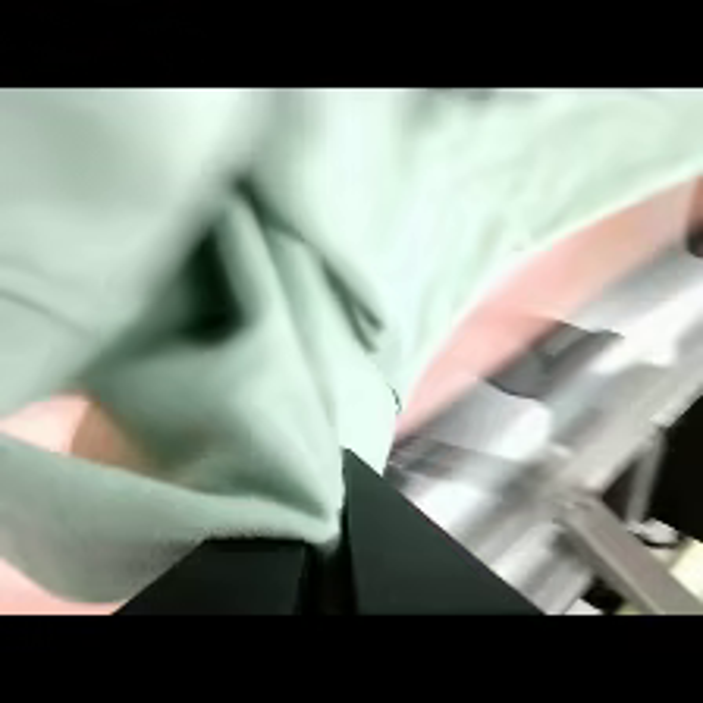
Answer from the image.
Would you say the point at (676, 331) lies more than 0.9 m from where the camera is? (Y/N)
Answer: N.
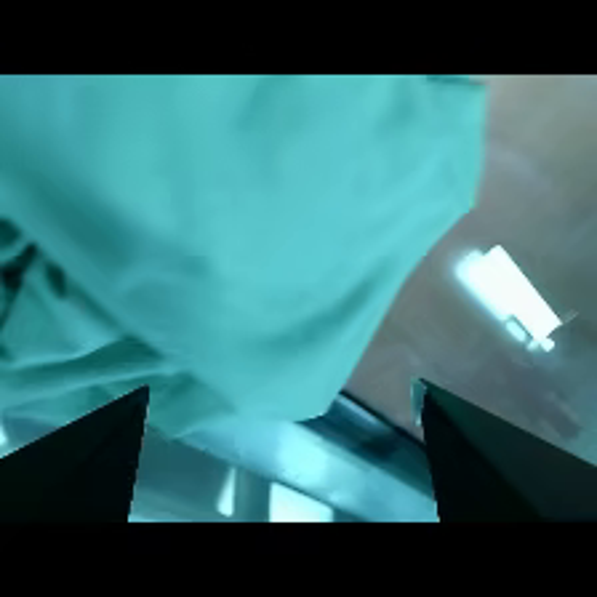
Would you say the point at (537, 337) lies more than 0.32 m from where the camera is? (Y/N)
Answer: Y.
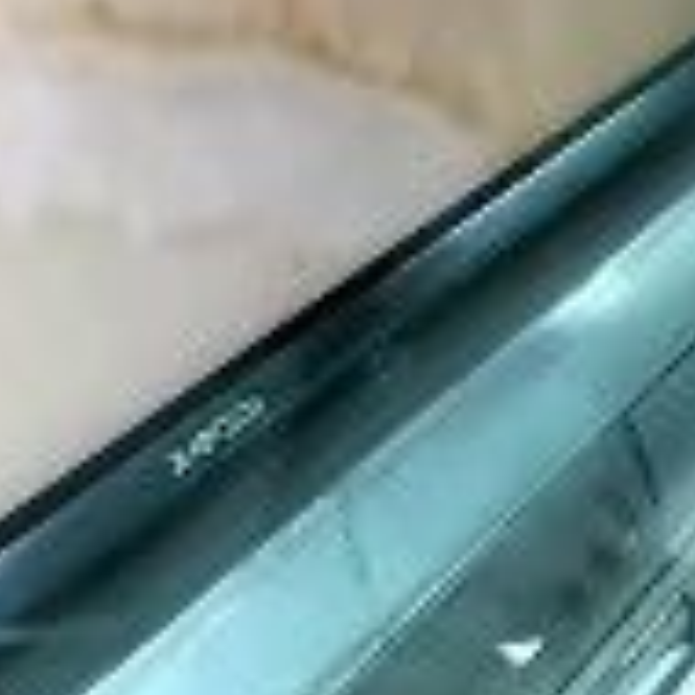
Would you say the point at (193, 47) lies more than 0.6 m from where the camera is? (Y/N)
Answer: N.
